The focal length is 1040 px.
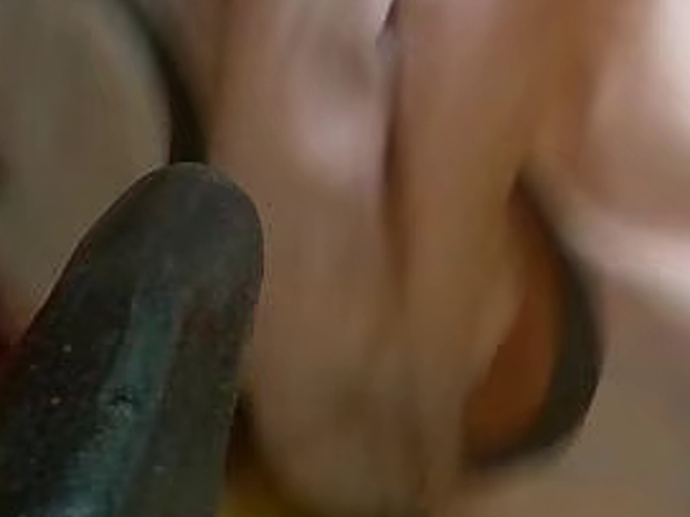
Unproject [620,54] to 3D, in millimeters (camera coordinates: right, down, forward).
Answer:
(59, -44, 216)

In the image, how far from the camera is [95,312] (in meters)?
0.07

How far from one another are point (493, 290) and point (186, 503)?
0.566 feet

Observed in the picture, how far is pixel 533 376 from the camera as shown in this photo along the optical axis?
9.16 inches

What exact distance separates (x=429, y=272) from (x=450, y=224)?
0.01 meters

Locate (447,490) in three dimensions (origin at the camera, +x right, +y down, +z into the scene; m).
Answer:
(0.027, 0.061, 0.273)

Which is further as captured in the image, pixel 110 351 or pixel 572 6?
pixel 572 6

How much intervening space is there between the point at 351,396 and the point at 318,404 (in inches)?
0.53

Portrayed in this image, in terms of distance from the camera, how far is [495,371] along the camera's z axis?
241 mm

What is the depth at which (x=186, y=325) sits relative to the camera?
7.5cm

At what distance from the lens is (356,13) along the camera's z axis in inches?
10.40

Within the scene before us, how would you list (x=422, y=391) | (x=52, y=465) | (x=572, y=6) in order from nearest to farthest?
(x=52, y=465)
(x=572, y=6)
(x=422, y=391)

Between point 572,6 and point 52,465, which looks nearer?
point 52,465

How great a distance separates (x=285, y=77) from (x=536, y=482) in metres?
0.12

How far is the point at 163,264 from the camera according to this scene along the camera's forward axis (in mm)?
79

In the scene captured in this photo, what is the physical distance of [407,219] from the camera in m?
0.27

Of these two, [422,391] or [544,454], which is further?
[422,391]

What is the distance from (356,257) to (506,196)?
0.05m

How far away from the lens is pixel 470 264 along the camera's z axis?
0.25 m

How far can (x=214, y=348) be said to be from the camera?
0.272 ft

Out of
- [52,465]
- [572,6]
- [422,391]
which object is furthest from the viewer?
[422,391]

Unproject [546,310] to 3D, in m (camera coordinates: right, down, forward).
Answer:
(0.045, 0.011, 0.227)

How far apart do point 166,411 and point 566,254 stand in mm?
165
